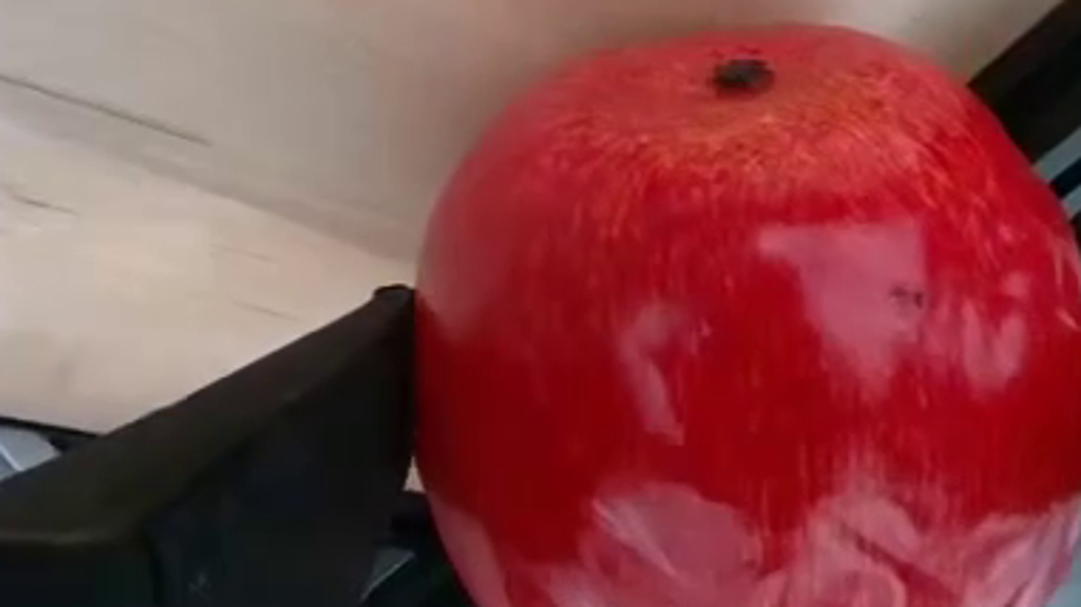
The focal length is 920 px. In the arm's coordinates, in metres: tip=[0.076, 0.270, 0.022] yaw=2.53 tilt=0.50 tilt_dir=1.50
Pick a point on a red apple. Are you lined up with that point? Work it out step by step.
Red apple: pixel (758, 358)
Spot straight below the gripper: (768, 324)
Error right in the picture ~ -0.009 m
Error up in the picture ~ 0.024 m, after correcting for the viewing angle (in raw pixels, the point is below the landing spot)
Picture right, in the arm's axes = (cos(yaw), sin(yaw)) = (cos(2.53), sin(2.53)) = (-0.819, 0.574)
Picture up, in the arm's axes = (-sin(yaw), cos(yaw)) = (-0.574, -0.819)
Move = error right * picture right + error up * picture up = -0.009 * (-0.819, 0.574) + 0.024 * (-0.574, -0.819) = (-0.006, -0.025) m
Goal = tip + move = (0.076, 0.270) + (-0.006, -0.025) = (0.070, 0.245) m
Distance to move = sqrt((-0.006)**2 + (-0.025)**2) = 0.026 m
Lined up (within 0.02 m)? 0.026 >= 0.02, so no
